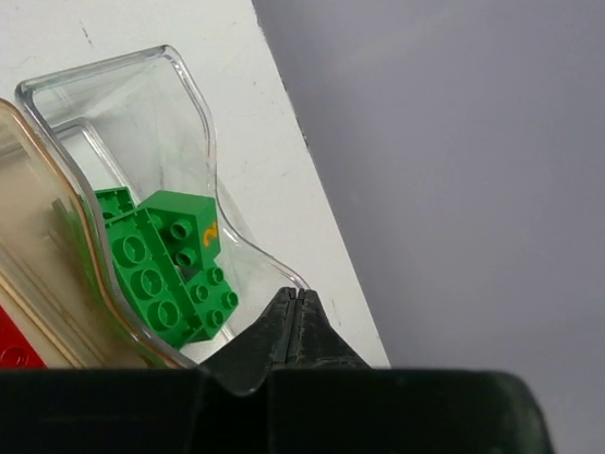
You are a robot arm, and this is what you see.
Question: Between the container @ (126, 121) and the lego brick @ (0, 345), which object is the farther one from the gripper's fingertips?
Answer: container

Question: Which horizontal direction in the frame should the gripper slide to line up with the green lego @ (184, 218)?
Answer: left

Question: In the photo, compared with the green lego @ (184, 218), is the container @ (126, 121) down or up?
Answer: up

